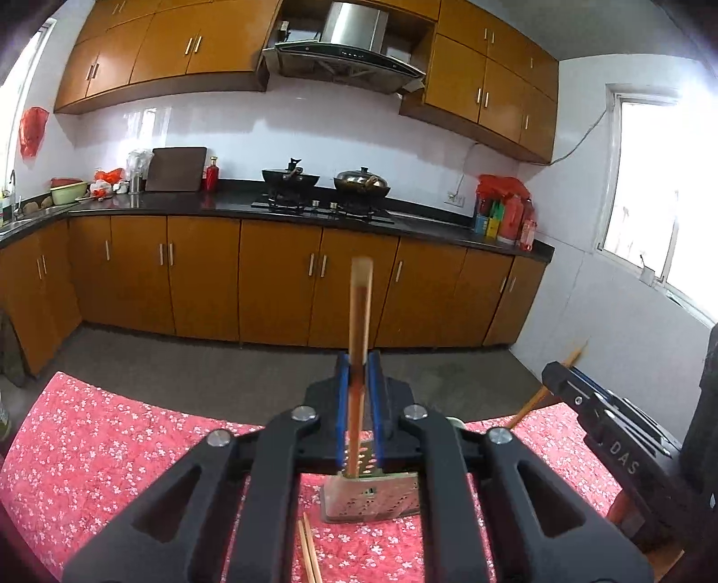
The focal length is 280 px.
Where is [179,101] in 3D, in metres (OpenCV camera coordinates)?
(-1.162, -1.248, 1.184)

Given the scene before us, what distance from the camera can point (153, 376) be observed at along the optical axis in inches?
40.37

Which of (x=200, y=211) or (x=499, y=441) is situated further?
(x=200, y=211)

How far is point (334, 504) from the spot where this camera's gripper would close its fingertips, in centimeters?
18.7

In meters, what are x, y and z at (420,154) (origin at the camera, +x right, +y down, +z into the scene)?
(0.429, -0.942, 1.685)

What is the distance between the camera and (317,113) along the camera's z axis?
144.8 cm

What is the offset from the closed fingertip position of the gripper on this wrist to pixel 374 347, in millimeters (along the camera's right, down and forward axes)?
(101, 285, 1468)

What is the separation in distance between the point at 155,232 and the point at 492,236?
205.2cm

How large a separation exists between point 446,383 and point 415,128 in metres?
1.642

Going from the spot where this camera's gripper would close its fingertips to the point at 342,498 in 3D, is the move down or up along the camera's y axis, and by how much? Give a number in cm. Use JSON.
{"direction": "down", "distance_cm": 14.8}

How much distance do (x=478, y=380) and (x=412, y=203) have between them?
125.2 cm

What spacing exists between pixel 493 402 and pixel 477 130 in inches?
66.01

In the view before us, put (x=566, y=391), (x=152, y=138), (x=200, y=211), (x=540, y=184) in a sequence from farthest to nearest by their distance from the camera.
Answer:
1. (x=540, y=184)
2. (x=152, y=138)
3. (x=200, y=211)
4. (x=566, y=391)

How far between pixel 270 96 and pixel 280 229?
3.189ft

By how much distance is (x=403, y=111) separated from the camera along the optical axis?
1.481m

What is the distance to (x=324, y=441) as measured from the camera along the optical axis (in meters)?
0.070

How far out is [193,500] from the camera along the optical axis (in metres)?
0.041

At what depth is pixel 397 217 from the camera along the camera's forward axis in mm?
1618

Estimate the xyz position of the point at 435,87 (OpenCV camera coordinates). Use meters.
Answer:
(0.430, -1.144, 1.177)

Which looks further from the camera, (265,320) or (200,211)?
(265,320)

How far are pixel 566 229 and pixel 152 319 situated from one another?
2614mm

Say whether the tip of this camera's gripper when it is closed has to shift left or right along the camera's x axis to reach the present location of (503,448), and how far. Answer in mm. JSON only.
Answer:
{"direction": "right", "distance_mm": 41}

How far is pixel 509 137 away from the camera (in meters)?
1.372

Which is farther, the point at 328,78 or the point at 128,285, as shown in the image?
the point at 328,78

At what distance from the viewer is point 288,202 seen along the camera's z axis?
52.26 inches

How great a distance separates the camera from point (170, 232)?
1050mm

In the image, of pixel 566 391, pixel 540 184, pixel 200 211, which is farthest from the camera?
pixel 540 184
